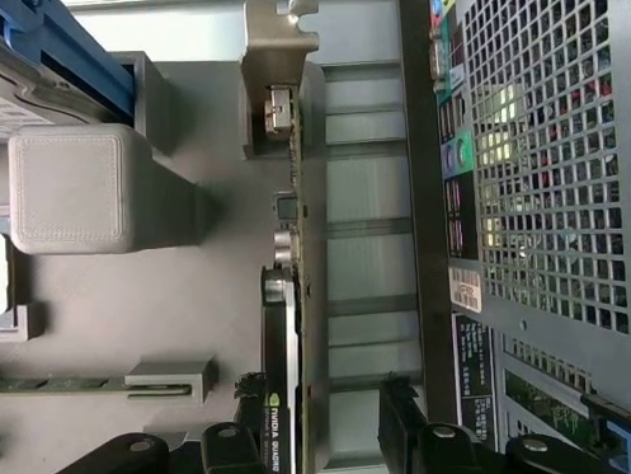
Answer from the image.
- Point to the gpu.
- (282, 365)
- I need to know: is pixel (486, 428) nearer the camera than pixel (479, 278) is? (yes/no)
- No
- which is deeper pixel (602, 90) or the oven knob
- I can't see the oven knob here.
